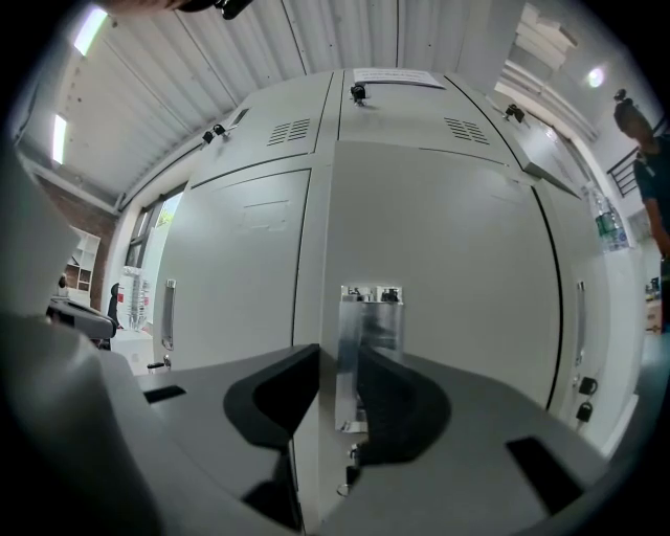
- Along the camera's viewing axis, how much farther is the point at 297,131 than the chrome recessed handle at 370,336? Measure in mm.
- 87 millimetres
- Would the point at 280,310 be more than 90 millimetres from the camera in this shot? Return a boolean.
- true
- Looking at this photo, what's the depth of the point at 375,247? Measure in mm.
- 133 millimetres
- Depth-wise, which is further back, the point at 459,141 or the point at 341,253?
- the point at 459,141
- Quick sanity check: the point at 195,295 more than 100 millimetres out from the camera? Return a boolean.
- true
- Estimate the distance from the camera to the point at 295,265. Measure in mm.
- 149 millimetres
